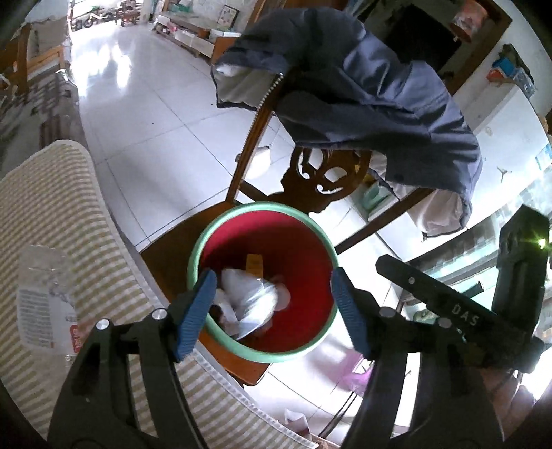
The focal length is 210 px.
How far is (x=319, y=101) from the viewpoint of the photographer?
12.84 inches

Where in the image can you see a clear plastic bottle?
(47, 296)

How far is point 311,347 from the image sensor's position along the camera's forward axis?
255 mm

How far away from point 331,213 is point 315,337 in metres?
1.16

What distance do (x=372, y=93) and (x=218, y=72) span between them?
356 millimetres

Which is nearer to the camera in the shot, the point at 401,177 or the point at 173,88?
the point at 401,177

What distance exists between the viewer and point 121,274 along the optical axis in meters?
0.16

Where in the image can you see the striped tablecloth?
(51,214)

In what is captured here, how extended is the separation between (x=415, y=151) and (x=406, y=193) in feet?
0.53

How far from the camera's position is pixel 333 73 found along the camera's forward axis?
28.1 cm

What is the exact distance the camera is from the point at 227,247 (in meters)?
0.42

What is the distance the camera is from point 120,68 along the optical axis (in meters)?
1.37

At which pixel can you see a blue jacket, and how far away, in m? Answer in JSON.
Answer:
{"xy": [373, 93], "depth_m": 0.267}

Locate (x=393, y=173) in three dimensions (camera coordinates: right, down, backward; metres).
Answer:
(0.184, -0.066, -0.289)

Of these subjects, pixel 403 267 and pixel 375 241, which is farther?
pixel 375 241

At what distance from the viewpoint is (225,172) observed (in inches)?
47.55

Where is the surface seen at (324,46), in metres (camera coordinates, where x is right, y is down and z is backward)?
(0.083, -0.286, -0.265)

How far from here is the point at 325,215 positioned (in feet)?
4.38

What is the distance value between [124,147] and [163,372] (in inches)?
54.84

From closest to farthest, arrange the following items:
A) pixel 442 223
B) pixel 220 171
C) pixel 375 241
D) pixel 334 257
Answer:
1. pixel 334 257
2. pixel 442 223
3. pixel 220 171
4. pixel 375 241
